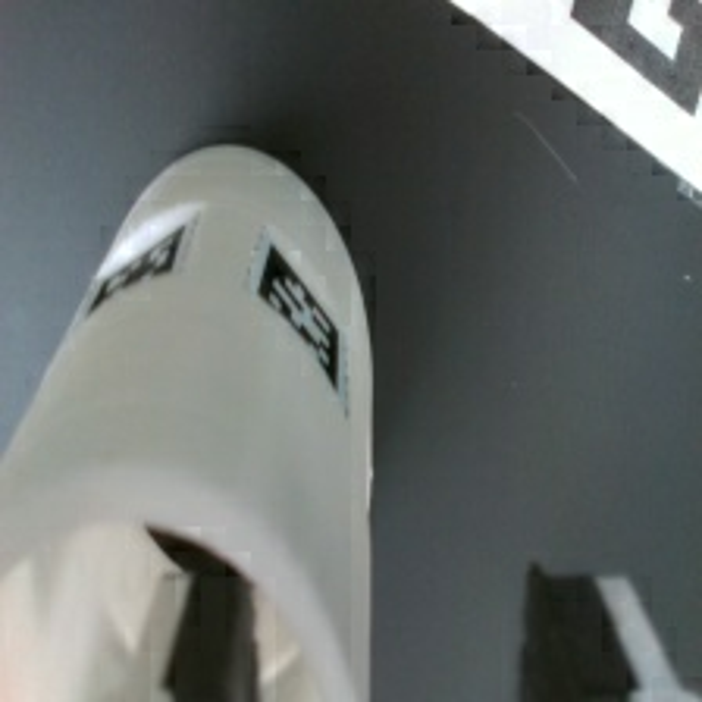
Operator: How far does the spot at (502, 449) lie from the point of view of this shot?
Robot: ~17.5 centimetres
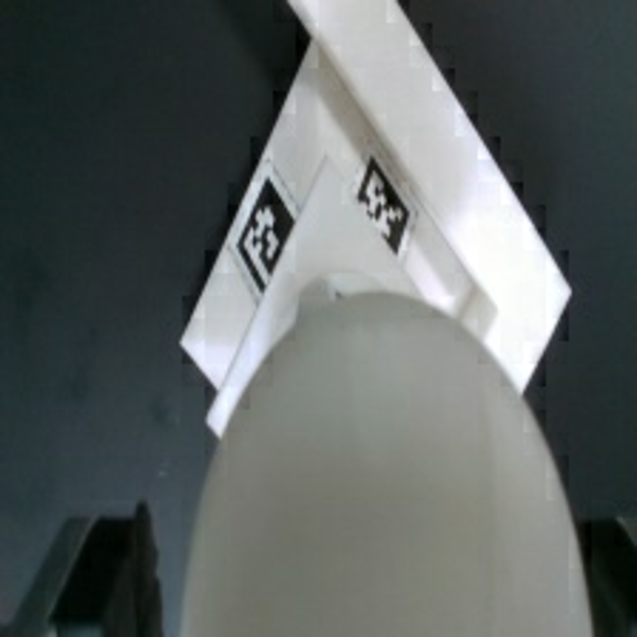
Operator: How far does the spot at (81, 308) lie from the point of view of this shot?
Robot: ~18.5 centimetres
